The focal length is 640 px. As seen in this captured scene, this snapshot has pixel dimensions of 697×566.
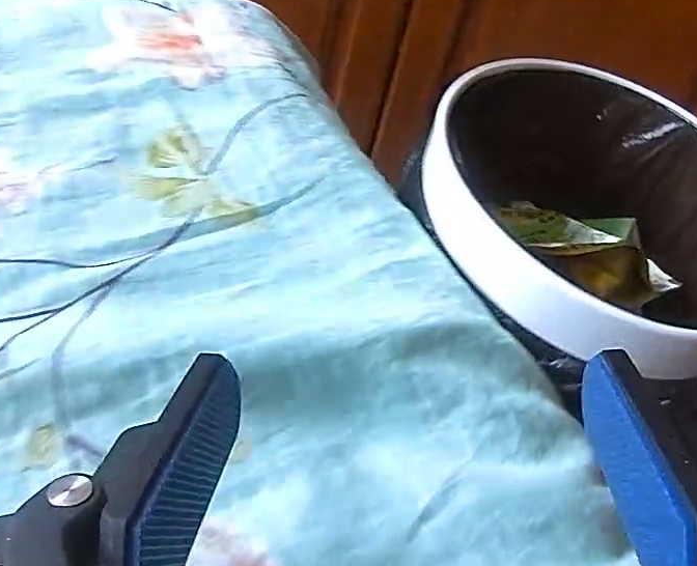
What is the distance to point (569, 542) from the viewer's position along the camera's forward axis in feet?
0.670

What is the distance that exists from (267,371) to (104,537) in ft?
0.524

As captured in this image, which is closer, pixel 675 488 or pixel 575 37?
pixel 675 488

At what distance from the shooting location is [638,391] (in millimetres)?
98

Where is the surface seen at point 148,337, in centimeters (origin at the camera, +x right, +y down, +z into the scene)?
(-7.5, 2.2, 23.7)

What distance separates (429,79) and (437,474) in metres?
0.672

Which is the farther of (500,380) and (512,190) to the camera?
(512,190)

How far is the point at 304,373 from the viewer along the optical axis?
0.236 m

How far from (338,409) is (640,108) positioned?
255mm

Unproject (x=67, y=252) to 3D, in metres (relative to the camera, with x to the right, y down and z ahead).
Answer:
(-0.118, -0.010, 0.257)

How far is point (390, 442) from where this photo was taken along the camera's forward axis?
0.731ft

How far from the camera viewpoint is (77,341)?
230 mm

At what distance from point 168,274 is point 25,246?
0.217 feet

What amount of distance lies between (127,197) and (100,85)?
79mm

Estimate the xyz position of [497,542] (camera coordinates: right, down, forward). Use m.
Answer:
(0.047, 0.088, 0.202)

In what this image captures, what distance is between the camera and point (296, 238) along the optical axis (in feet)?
0.916

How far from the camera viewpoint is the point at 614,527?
0.690 ft

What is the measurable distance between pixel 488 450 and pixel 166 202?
17.1 cm

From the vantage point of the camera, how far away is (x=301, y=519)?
7.90 inches

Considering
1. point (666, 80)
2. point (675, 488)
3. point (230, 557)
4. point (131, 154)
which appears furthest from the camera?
point (666, 80)

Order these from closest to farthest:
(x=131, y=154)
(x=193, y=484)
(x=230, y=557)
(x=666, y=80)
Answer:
(x=193, y=484) → (x=230, y=557) → (x=131, y=154) → (x=666, y=80)

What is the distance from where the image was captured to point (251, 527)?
0.646ft

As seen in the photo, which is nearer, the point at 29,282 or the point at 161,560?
the point at 161,560
